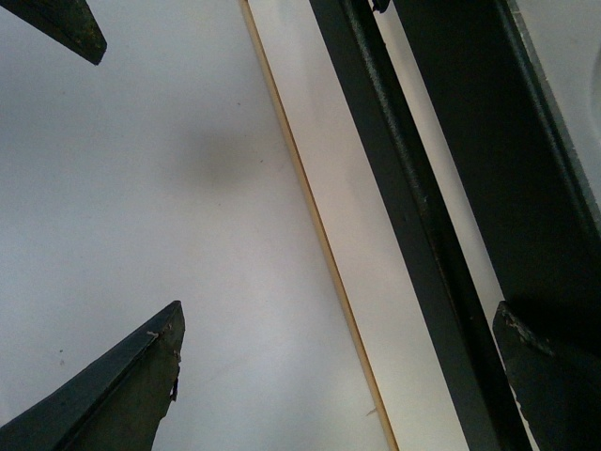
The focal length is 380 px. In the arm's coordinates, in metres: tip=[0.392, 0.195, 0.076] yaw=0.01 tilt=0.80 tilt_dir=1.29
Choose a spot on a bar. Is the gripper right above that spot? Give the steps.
Bar: pixel (405, 235)
Going straight down, the gripper lands at: (248, 316)
Error right in the image ≈ 0.010 m
Error up in the image ≈ 0.018 m
Image right, in the arm's axes = (cos(yaw), sin(yaw)) = (cos(0.01), sin(0.01)) = (1.000, 0.010)
Image up, in the arm's axes = (-sin(yaw), cos(yaw)) = (-0.010, 1.000)
Move = error right × image right + error up × image up = 0.010 × (1.000, 0.010) + 0.018 × (-0.010, 1.000) = (0.010, 0.018) m
Goal = tip + move = (0.392, 0.195) + (0.010, 0.018) = (0.402, 0.213) m
Distance to move = √(0.010² + 0.018²) = 0.021 m
Lined up (within 0.02 m)? 0.021 ≥ 0.02, so no
